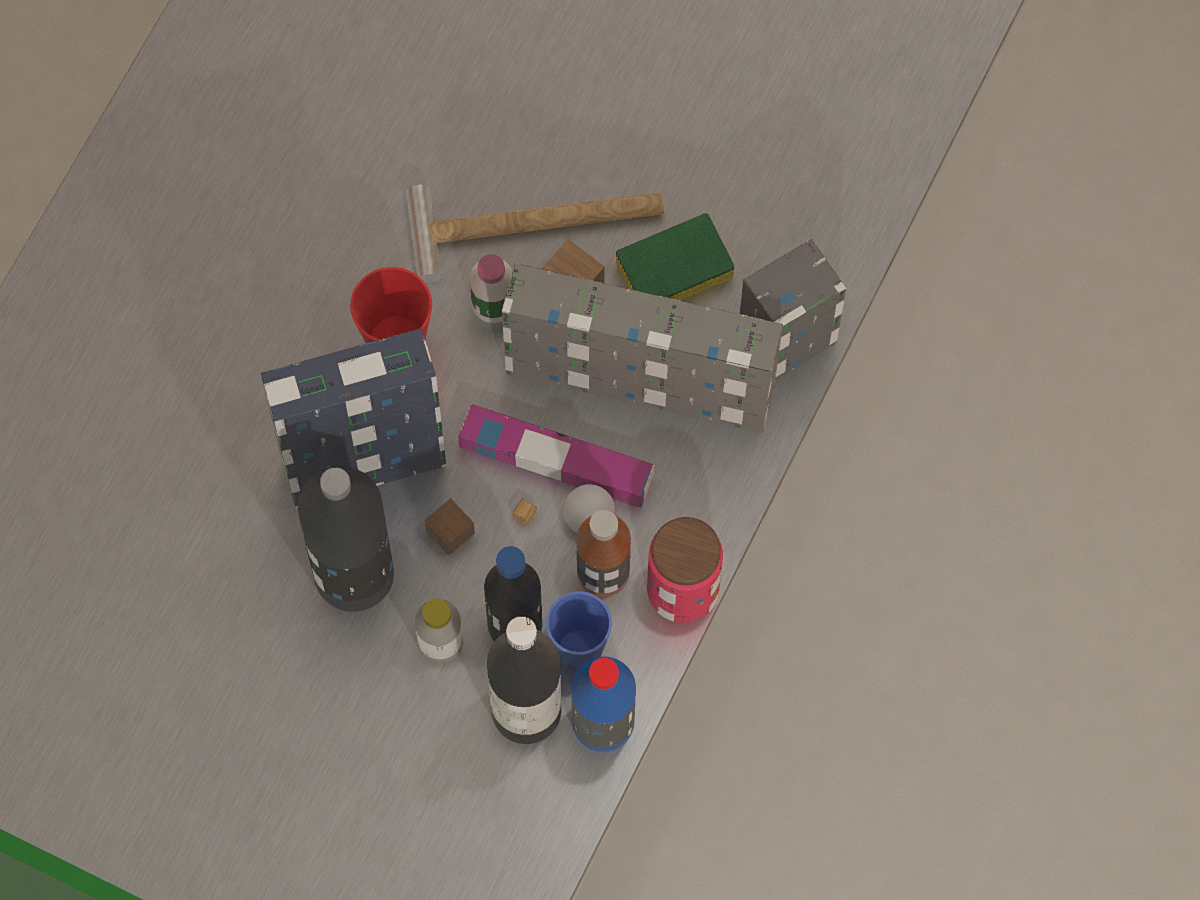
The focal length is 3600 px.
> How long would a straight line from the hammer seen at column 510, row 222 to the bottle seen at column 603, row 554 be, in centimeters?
~45 cm
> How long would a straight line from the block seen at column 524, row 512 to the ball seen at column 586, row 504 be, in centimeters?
~8 cm
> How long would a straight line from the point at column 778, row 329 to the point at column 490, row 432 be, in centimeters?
~35 cm
